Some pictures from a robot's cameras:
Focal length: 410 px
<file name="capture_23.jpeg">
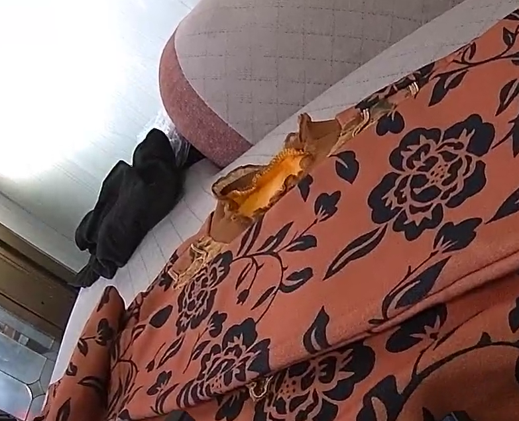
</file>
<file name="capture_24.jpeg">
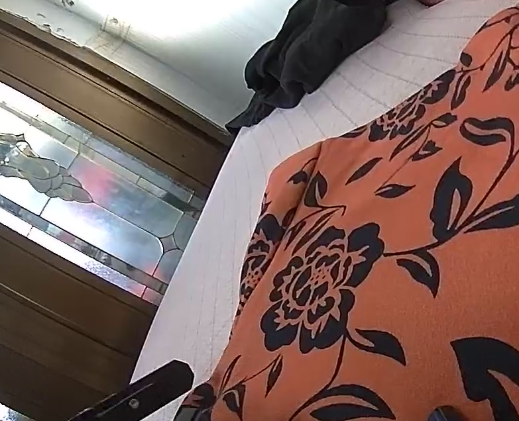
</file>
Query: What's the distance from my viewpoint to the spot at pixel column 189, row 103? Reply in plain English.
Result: Along the camera's viewing axis, the spot at pixel column 189, row 103 is 51.9 inches out.
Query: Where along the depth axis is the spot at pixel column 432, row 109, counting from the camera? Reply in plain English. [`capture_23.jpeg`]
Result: The estimated depth of the spot at pixel column 432, row 109 from the camera is 8.5 inches.
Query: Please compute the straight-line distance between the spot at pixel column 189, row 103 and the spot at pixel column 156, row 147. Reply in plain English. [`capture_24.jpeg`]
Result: The distance separating the spot at pixel column 189, row 103 and the spot at pixel column 156, row 147 is roughly 7.6 inches.
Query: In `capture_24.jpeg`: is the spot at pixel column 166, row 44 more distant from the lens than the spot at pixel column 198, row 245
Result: Yes.
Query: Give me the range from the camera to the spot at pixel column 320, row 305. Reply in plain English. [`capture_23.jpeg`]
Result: The spot at pixel column 320, row 305 sits 7.6 inches from the camera.
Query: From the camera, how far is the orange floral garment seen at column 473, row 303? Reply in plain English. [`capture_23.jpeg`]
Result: The depth of the orange floral garment seen at column 473, row 303 is 5.2 inches.
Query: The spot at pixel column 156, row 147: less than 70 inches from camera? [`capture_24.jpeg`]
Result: Yes.
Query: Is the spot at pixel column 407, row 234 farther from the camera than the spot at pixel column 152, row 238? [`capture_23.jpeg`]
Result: No.
